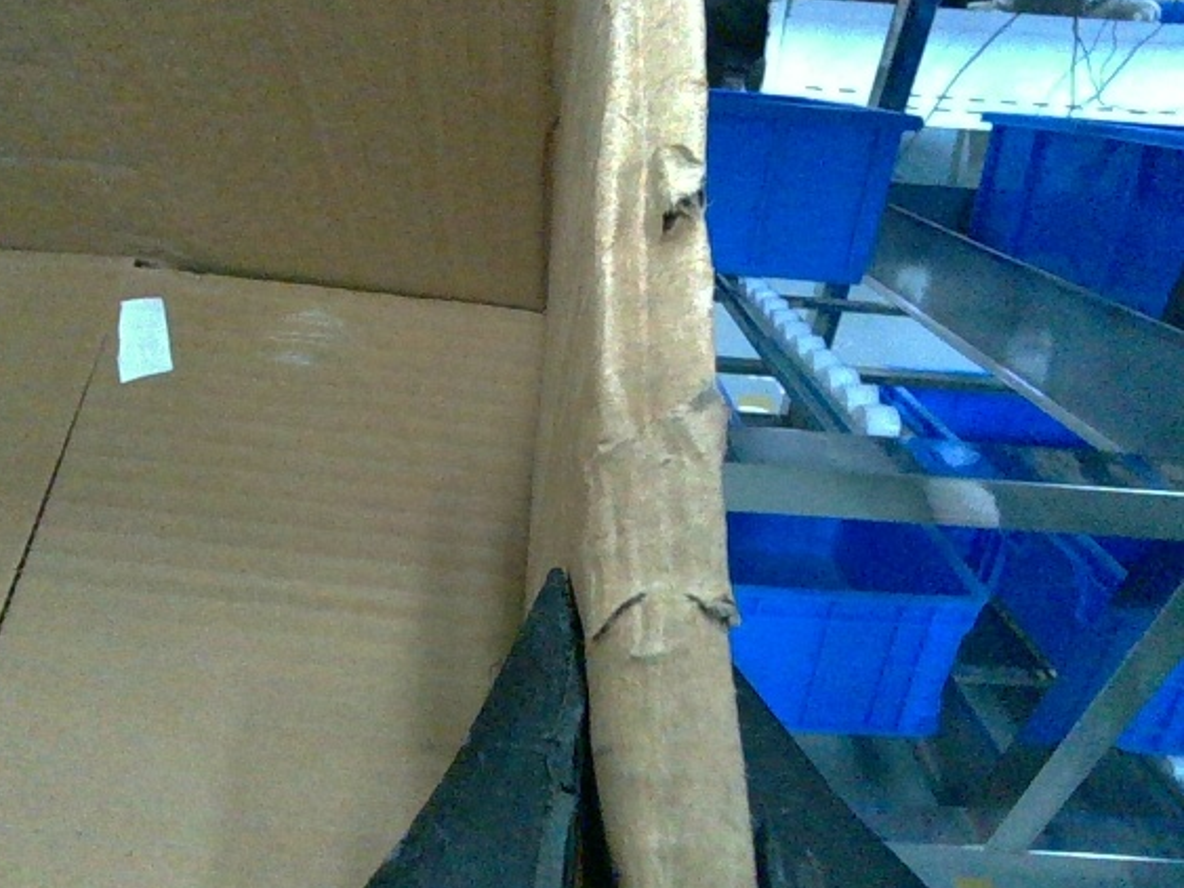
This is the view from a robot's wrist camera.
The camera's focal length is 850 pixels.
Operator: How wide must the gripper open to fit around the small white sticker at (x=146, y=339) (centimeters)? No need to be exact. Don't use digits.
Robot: two centimetres
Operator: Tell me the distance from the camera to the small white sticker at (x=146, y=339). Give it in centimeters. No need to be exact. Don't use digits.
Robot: twenty-nine centimetres
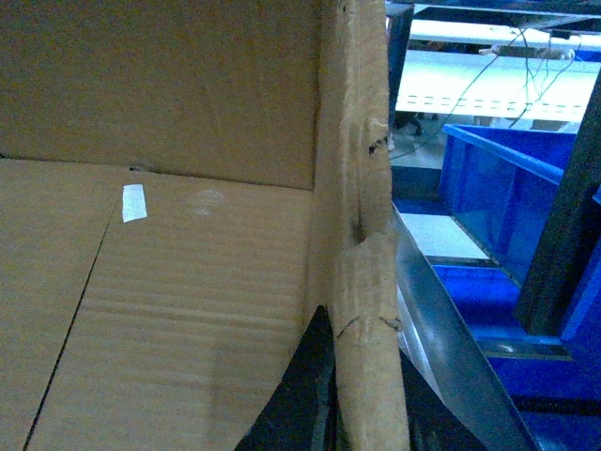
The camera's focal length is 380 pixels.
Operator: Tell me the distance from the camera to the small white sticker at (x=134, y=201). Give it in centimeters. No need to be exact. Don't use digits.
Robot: twenty-eight centimetres
